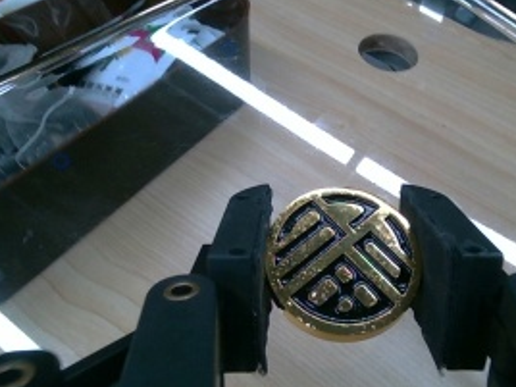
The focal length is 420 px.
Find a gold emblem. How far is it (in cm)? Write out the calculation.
Pixel: (341, 268)
Opposite edges: (342, 189), (342, 339)
Span in pixels = 339 − 189 = 150 px
Real span ≈ 3.1 cm
Depth = focal length × real span ÷ span in pixels = 420 × 3.1 ÷ 150 = 8.7 cm
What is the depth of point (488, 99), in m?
0.32
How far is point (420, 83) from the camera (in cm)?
32.6
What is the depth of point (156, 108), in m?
0.23
